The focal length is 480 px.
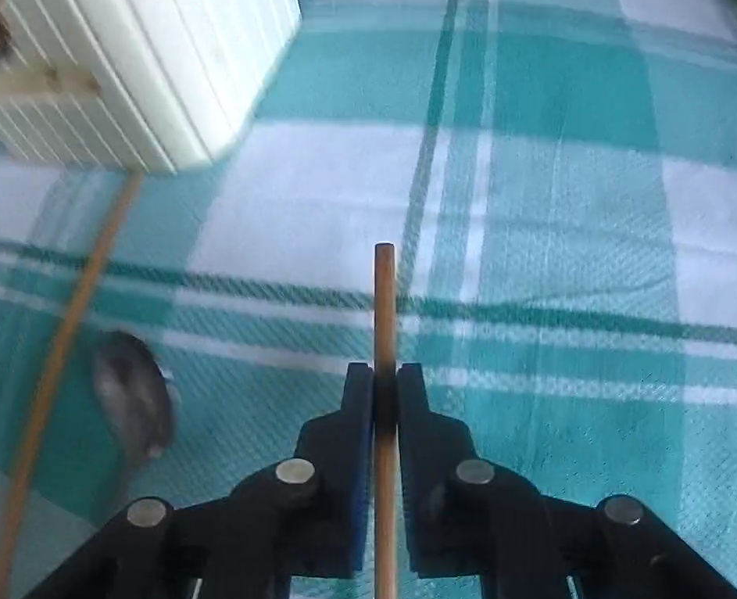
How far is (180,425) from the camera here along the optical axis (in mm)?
147

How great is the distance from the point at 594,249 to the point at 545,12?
0.144 m

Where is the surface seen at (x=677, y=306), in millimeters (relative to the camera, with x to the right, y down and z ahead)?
(106, 5, 142)

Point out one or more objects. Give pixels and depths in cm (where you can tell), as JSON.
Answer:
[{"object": "darker chopstick", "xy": [384, 312]}, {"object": "spoon", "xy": [133, 398], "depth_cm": 13.1}]

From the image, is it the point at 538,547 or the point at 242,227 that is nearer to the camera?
the point at 538,547

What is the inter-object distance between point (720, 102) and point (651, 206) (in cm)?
8.9

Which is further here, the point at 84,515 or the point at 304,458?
the point at 84,515

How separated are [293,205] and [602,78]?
0.151 meters

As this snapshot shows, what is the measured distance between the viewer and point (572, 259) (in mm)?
154

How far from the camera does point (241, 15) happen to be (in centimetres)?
16.6

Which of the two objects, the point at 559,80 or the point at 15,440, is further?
the point at 559,80

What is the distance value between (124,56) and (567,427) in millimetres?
183

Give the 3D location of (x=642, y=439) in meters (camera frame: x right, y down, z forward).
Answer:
(0.084, 0.046, 0.127)

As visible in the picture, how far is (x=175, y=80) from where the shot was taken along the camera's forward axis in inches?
5.82

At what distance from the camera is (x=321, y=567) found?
7.2cm

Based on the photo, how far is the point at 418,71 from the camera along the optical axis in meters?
0.197

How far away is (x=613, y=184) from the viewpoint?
163mm

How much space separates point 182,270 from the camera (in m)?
0.169
